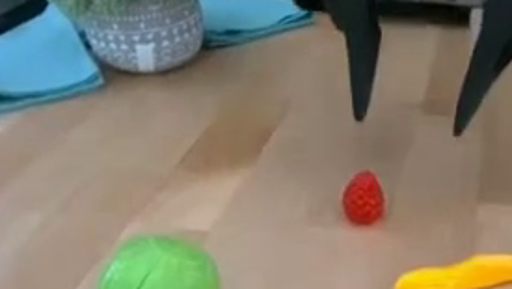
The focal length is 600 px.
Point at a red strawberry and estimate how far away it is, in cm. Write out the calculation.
Position in the image: (363, 200)
Endpoints: (363, 172), (363, 224)
Span in pixels = 224 - 172 = 52 px
True span: about 2.8 cm
Distance = focal length * true span / span in pixels = 600 * 2.8 / 52 = 32.3 cm
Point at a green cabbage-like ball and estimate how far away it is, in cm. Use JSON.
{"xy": [161, 282], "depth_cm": 24.2}
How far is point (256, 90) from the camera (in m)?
0.466
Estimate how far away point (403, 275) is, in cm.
28.0
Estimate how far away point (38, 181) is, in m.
0.369
